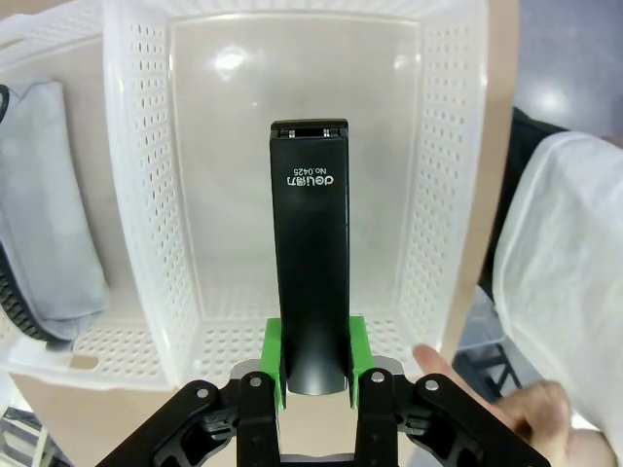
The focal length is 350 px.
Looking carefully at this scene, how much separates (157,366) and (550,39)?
1619 mm

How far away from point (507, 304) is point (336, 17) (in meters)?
0.413

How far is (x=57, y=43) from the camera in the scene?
0.612ft

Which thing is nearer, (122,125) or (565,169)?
(122,125)

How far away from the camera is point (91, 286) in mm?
263

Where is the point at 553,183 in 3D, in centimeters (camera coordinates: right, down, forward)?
(28.6, -6.7, 35.0)

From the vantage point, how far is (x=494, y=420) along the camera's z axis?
0.255 feet

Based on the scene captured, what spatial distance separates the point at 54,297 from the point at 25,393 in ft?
0.931

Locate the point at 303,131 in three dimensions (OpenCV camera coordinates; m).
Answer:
(-0.003, -0.036, 0.116)

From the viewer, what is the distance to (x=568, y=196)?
0.329m

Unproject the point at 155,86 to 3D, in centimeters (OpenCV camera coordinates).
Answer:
(-10.5, -10.2, 20.3)

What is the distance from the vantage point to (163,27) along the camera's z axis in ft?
0.647

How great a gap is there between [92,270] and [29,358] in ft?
0.410

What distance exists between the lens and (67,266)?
0.246 m

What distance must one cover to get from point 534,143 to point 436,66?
0.891ft

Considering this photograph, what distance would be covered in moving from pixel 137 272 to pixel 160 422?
0.469 ft

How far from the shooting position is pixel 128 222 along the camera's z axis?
19.1 centimetres

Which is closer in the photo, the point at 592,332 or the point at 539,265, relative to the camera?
the point at 592,332

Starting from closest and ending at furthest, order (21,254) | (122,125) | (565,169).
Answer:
(122,125), (21,254), (565,169)

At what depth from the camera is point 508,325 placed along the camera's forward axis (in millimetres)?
441

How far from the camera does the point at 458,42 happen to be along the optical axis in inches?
7.23

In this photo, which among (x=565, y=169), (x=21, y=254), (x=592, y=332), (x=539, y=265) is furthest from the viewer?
(x=539, y=265)

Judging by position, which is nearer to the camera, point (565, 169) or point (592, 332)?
point (592, 332)
